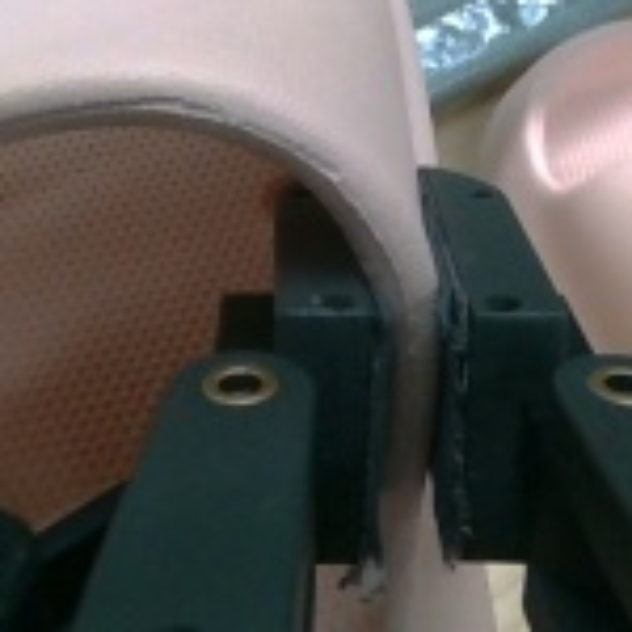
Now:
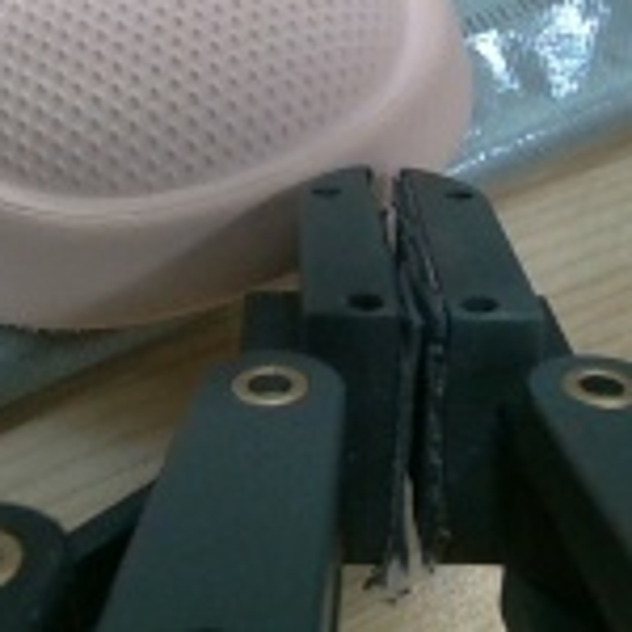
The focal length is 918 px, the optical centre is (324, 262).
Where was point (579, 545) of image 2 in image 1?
on the gripper
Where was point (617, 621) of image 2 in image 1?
on the gripper
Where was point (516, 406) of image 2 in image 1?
on the gripper
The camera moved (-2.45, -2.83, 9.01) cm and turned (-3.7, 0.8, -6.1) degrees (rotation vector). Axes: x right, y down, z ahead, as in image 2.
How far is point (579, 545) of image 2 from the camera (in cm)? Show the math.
Match in image 1: it moves with the camera, so can't triangulate
Depth ≈ 6.4 cm
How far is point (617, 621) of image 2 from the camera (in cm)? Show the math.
Match in image 1: it moves with the camera, so can't triangulate
Depth ≈ 5.8 cm
